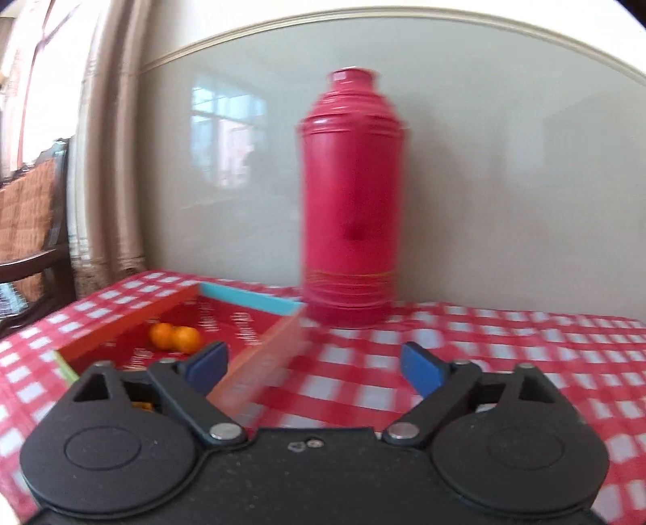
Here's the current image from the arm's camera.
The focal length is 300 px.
further back: the spot at <422, 235> or the spot at <228, 306> = the spot at <422, 235>
further back: the spot at <399, 439> or the spot at <349, 254> = the spot at <349, 254>
further back: the spot at <510, 369> or the spot at <182, 266> = the spot at <182, 266>
the spot at <188, 297> depth (from camera) = 39 cm
the spot at <188, 297> / the spot at <510, 369> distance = 43 cm
